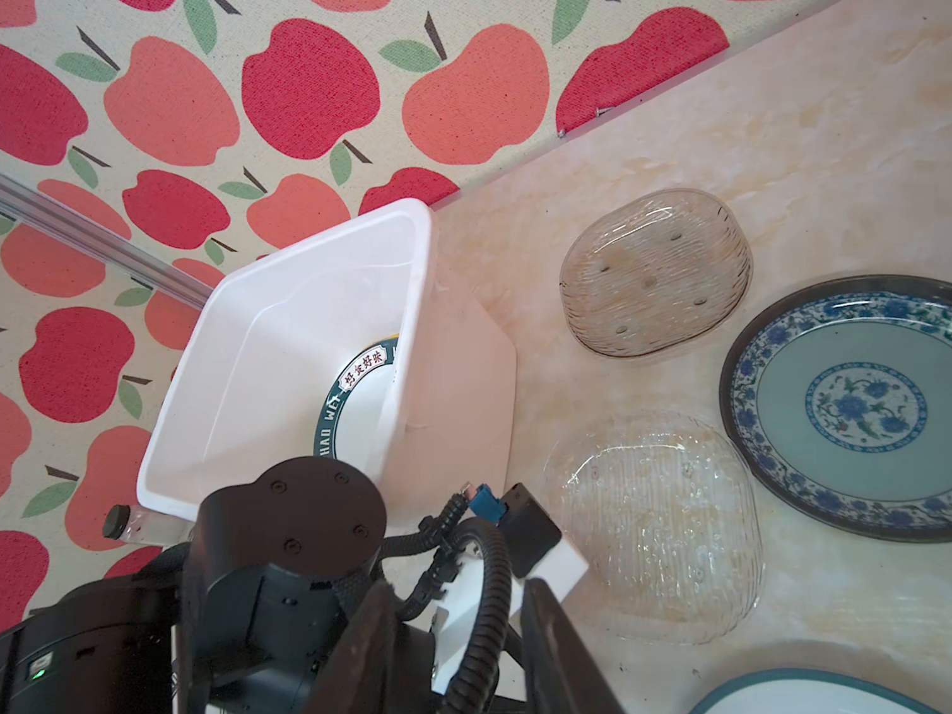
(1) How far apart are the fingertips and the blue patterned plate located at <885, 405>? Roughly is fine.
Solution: 306 millimetres
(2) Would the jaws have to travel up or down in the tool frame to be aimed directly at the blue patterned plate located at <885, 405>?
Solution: down
